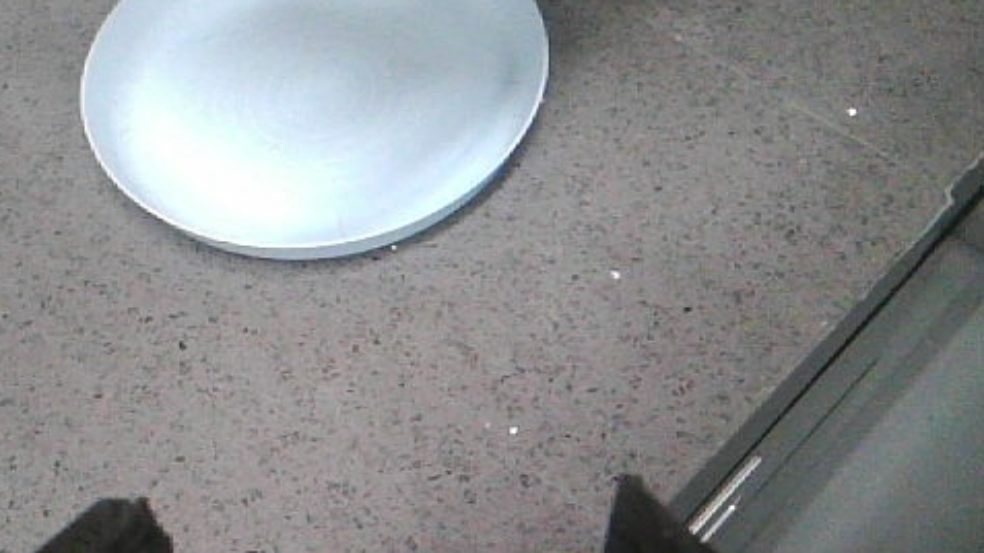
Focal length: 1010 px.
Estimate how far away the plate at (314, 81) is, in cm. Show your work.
Actual size ≈ 18.1 cm
Opposite edges: (83, 83), (543, 83)
Size in pixels = 543 - 83 = 460 px
Distance from the camera = focal length × actual size / size in pixels = 1010 × 18.1 / 460 = 39.7 cm
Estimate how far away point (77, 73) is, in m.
0.436
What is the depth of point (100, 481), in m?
0.334
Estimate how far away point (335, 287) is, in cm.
36.6
